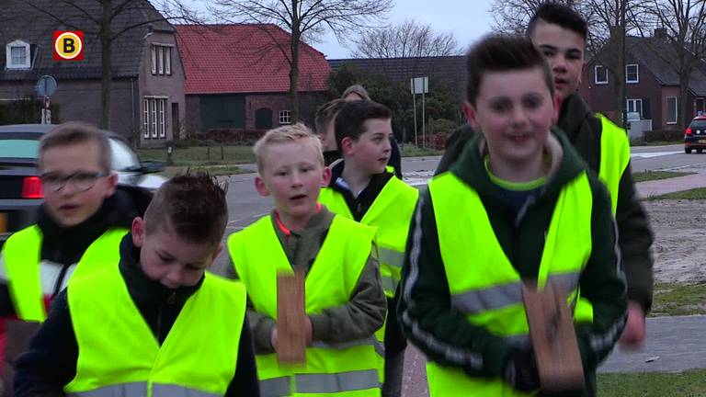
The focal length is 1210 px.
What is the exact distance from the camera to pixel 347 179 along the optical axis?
19.6 feet

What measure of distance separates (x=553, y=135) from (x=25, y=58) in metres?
63.9

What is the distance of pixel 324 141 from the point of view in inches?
281

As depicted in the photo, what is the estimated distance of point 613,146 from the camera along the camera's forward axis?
4.41m

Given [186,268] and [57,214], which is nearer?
[186,268]

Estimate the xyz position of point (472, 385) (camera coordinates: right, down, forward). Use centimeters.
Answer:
(34, 53, 343)

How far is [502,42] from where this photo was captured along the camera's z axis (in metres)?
3.50

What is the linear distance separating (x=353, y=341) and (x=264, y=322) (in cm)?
39

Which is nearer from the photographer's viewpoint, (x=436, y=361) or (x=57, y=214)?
(x=436, y=361)

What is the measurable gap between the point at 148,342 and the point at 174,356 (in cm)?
8

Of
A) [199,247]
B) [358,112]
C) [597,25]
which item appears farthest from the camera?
[597,25]

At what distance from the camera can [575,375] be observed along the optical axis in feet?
10.1

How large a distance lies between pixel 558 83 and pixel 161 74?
64.9 m

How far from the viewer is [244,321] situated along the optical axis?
366 centimetres

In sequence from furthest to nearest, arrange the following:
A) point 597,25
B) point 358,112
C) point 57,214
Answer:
point 597,25, point 358,112, point 57,214

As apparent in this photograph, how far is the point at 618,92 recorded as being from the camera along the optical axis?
71125mm

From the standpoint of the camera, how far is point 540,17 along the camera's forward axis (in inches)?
184

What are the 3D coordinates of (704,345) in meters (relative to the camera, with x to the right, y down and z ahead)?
(2.68, 1.13, 9.27)

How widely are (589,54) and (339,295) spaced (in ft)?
222

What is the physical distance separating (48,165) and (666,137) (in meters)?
73.6

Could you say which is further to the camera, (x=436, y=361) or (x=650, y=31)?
(x=650, y=31)

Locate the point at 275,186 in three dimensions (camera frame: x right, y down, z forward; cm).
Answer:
(-30, -5, 475)

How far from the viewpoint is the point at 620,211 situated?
171 inches
